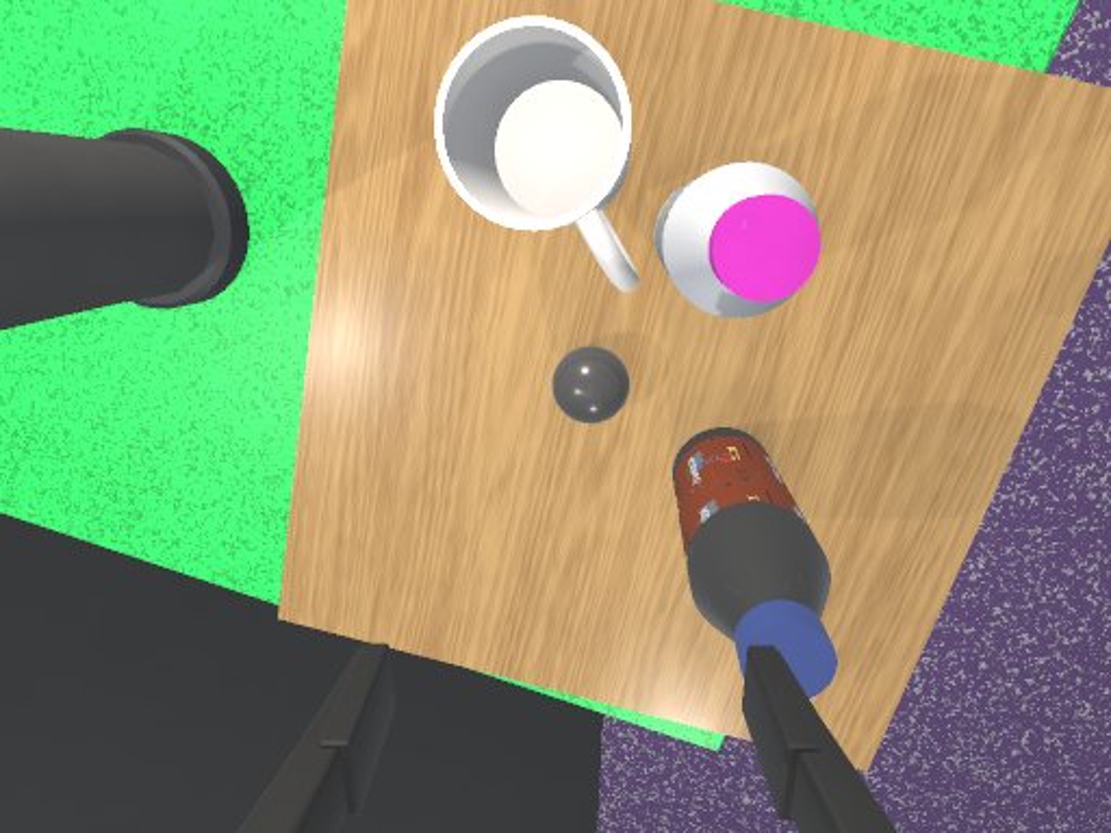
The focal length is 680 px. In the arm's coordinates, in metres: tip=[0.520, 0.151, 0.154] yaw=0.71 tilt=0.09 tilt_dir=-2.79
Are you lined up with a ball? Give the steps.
Ball: pixel (591, 385)
Going straight down, the gripper lands at: (603, 413)
Gap right in the picture ≈ -0.005 m
Gap up in the picture ≈ 0.015 m
Picture right, in the arm's axes = (cos(yaw), sin(yaw)) = (cos(0.71), sin(0.71)) = (0.758, 0.652)
Picture up, in the arm's axes = (-sin(yaw), cos(yaw)) = (-0.652, 0.758)
Move = gap right * picture right + gap up * picture up = -0.005 * (0.758, 0.652) + 0.015 * (-0.652, 0.758) = (-0.014, 0.008) m
Target = tip + move = (0.520, 0.151) + (-0.014, 0.008) = (0.506, 0.159) m
Length of the move = sqrt((-0.014)^2 + 0.008^2) = 0.016 m
Lined up (within 0.02 m)? 0.016 < 0.02, so yes
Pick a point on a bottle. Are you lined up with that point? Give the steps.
Bottle: pixel (754, 554)
Going straight down, the gripper lands at: (603, 413)
Gap right in the picture ≈ 0.059 m
Gap up in the picture ≈ -0.024 m
Picture right, in the arm's axes = (cos(yaw), sin(yaw)) = (cos(0.71), sin(0.71)) = (0.758, 0.652)
Picture up, in the arm's axes = (-sin(yaw), cos(yaw)) = (-0.652, 0.758)
Move = gap right * picture right + gap up * picture up = 0.059 * (0.758, 0.652) + (-0.024) * (-0.652, 0.758) = (0.060, 0.020) m
Target = tip + move = (0.520, 0.151) + (0.060, 0.020) = (0.580, 0.171) m
Length of the move = sqrt(0.060^2 + 0.020^2) = 0.063 m
Lined up (within 0.02 m)? 0.063 >= 0.02, so no
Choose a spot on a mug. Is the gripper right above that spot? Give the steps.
Mug: pixel (539, 133)
Going straight down, the gripper lands at: (603, 413)
Gap right in the picture ≈ -0.033 m
Gap up in the picture ≈ 0.133 m
Picture right, in the arm's axes = (cos(yaw), sin(yaw)) = (cos(0.71), sin(0.71)) = (0.758, 0.652)
Picture up, in the arm's axes = (-sin(yaw), cos(yaw)) = (-0.652, 0.758)
Move = gap right * picture right + gap up * picture up = -0.033 * (0.758, 0.652) + 0.133 * (-0.652, 0.758) = (-0.112, 0.079) m
Target = tip + move = (0.520, 0.151) + (-0.112, 0.079) = (0.408, 0.230) m
Length of the move = sqrt((-0.112)^2 + 0.079^2) = 0.137 m
Lined up (within 0.02 m)? 0.137 >= 0.02, so no
